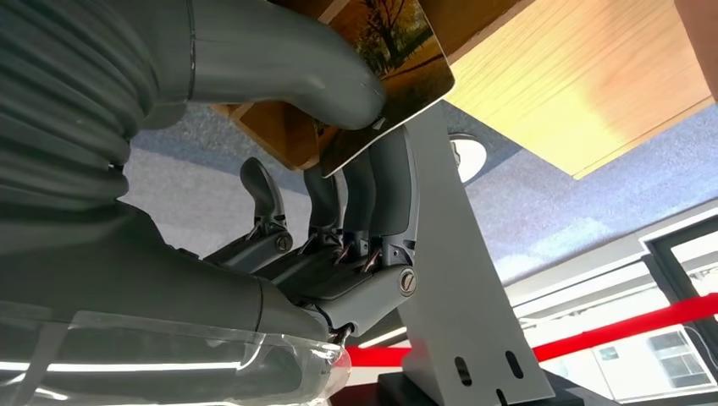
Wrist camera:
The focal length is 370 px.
Between the spot at (x=488, y=273) and the spot at (x=453, y=375), which is nearer the lens?
The spot at (x=453, y=375).

Kindly provide the distance between the spot at (x=488, y=273) and the spot at (x=476, y=390). No need to be exact. Say it as you would aloud.
One hundred seventy-seven millimetres.

What is the depth value of the spot at (x=505, y=368)? No need to be exact. Say it as you would aloud.
Four hundred eighty-two millimetres.

Could you work out the distance between the spot at (x=460, y=380) and the spot at (x=453, y=375)? No need to be exact. Say it as you would aloud.
Ten millimetres.

Say the depth of the spot at (x=495, y=315). No need to be exact. Say it as you would aloud.
Five hundred twenty-five millimetres.

